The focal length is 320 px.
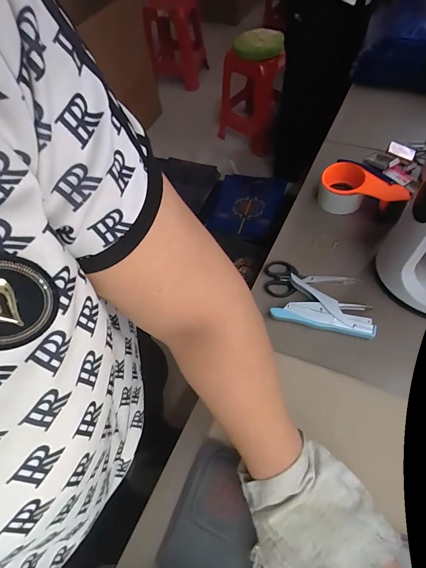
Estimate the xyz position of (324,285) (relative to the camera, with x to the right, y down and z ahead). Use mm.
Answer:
(187, 3, 532)

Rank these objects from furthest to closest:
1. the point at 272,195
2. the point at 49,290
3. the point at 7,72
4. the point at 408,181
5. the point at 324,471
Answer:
the point at 272,195 > the point at 408,181 > the point at 324,471 > the point at 49,290 > the point at 7,72

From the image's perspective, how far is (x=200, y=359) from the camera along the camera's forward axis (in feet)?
0.844

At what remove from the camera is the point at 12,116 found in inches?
4.23

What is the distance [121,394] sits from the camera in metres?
0.286

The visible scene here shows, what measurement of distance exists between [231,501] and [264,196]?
1442mm

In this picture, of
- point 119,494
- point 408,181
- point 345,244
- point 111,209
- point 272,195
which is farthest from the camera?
point 272,195

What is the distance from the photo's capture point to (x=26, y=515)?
0.144 meters

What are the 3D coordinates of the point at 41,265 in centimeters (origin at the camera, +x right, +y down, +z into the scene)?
(-6.5, -0.7, 12.1)

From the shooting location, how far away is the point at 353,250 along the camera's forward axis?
57.1 cm

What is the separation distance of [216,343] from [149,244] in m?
0.099

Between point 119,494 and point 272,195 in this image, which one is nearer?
point 119,494

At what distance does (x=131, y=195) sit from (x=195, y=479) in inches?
14.48

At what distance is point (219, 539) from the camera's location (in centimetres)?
35.5

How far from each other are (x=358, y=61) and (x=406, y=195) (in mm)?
534

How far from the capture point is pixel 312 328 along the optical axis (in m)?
0.492

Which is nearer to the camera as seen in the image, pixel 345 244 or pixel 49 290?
pixel 49 290

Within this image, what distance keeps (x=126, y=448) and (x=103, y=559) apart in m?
0.470

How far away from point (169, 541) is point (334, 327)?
34.3 cm

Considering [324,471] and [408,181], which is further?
[408,181]

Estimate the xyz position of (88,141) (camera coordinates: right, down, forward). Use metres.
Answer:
(-0.053, -0.061, 0.136)

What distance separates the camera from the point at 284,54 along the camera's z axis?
164.9cm

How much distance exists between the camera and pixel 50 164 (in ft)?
0.418
